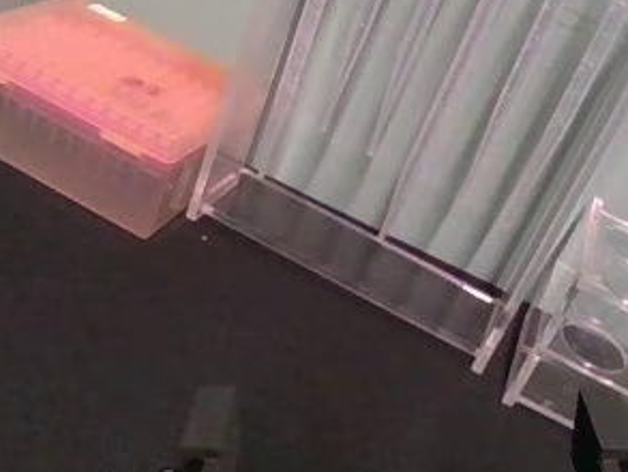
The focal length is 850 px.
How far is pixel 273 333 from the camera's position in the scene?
1.168 feet

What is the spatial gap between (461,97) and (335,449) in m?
0.175

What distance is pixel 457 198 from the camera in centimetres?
42.0

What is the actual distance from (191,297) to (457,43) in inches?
6.54

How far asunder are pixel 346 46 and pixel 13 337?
20.1 centimetres

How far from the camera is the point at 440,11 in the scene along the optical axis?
38.2 cm

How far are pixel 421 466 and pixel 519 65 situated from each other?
0.181m

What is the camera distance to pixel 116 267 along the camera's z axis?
0.360 metres

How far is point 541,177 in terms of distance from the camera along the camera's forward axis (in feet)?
1.310

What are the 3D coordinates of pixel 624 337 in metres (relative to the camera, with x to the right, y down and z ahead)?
(0.138, 0.045, 0.374)

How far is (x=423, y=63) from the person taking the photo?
1.301ft

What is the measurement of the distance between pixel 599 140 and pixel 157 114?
18.8 cm

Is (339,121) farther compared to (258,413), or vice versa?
(339,121)

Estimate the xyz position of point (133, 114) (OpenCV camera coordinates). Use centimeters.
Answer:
(-7.6, -5.2, 36.3)

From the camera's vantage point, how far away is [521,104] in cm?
38.6

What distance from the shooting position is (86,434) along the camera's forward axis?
0.950 ft

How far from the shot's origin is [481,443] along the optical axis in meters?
0.341

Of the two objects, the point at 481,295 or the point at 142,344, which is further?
the point at 481,295

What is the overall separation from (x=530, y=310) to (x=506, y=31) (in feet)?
0.443

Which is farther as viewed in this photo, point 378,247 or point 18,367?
point 378,247

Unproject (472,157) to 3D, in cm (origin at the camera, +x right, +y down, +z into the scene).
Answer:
(7.8, -3.8, 40.8)
